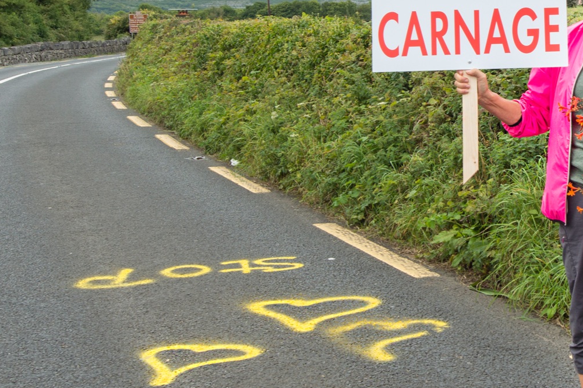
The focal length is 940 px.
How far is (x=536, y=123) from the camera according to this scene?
12.3ft

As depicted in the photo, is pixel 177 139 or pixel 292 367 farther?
pixel 177 139

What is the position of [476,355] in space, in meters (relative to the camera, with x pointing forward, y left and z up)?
(4.61, -0.90, -0.79)

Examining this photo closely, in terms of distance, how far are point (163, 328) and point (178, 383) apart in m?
0.83

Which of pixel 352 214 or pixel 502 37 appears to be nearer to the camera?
pixel 502 37

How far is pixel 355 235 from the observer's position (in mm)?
7256

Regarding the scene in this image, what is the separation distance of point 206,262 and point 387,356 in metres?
2.19

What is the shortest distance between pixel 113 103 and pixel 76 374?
15413mm

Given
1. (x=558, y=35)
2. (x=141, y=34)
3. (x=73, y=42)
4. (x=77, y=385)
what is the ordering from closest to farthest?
1. (x=77, y=385)
2. (x=558, y=35)
3. (x=141, y=34)
4. (x=73, y=42)

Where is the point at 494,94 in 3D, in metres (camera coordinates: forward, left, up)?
(3.54, -0.77, 0.38)

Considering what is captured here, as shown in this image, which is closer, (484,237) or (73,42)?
(484,237)

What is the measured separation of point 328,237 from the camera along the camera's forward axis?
7.20 metres

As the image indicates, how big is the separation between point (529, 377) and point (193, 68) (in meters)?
13.3

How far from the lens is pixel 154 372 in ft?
14.8

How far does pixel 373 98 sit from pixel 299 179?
1090 millimetres

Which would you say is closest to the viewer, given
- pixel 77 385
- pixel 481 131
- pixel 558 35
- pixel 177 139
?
pixel 77 385

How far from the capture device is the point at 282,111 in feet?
35.8

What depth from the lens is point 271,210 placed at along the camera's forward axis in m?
8.26

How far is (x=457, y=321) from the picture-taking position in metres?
5.13

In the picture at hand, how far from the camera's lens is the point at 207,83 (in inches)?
597

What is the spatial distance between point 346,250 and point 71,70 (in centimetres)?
2923

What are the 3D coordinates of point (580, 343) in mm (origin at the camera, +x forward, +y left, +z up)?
(3545, -1088, -561)

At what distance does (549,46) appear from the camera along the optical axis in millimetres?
5836
